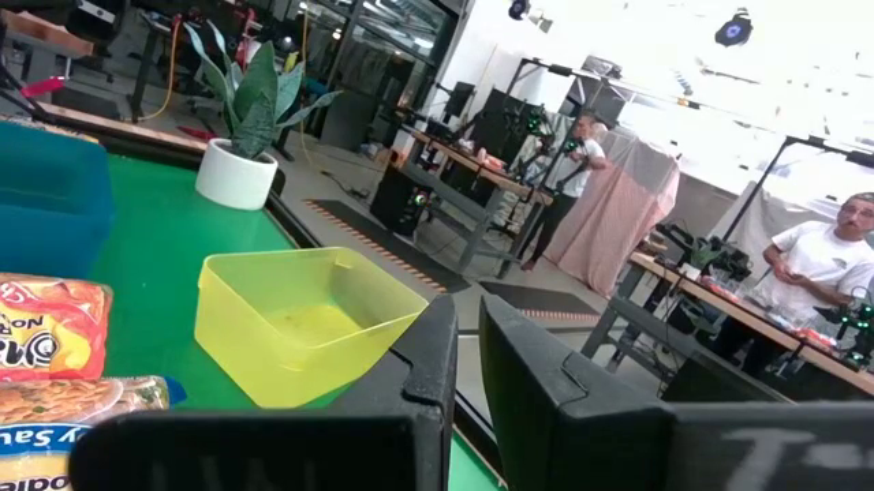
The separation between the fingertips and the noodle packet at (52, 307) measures 0.289 m.
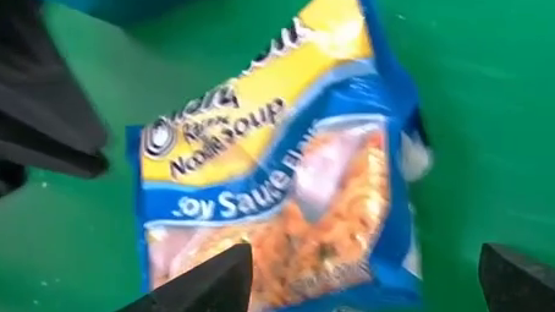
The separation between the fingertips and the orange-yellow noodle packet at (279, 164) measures 0.050 m.
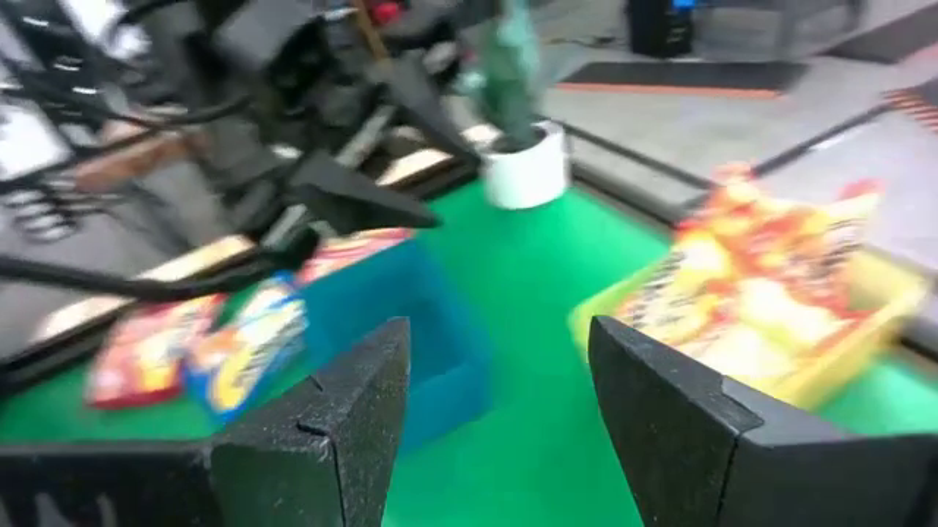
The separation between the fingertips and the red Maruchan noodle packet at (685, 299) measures 0.271 m.
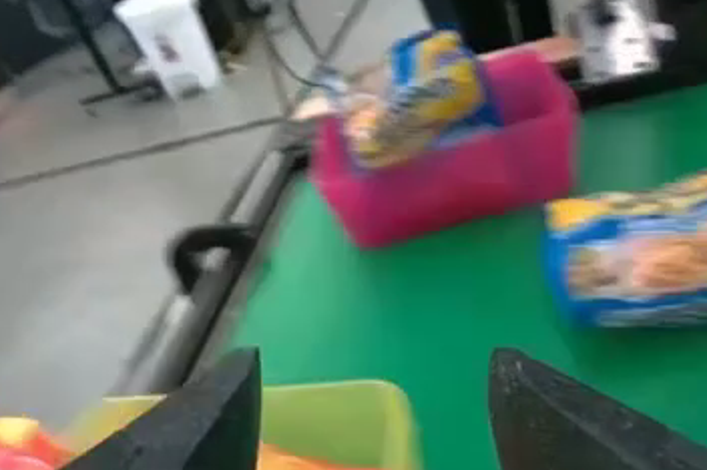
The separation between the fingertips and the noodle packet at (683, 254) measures 0.281 m.
